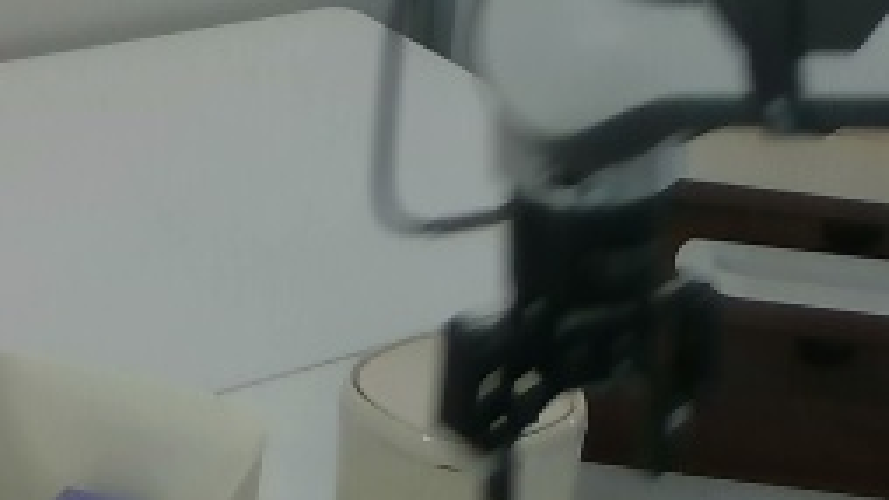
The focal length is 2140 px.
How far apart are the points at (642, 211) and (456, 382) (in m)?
0.12
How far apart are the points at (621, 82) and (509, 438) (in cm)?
26.4
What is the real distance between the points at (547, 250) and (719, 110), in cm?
21.3
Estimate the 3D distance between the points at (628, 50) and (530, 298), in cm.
22.6
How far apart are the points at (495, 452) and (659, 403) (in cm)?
9.8
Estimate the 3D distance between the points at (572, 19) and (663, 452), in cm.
33.1
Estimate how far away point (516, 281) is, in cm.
100.1
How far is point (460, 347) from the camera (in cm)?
100.0
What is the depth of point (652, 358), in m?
1.03
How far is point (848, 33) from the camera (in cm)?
72.2
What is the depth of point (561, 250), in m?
0.97
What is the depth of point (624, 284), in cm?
98.0
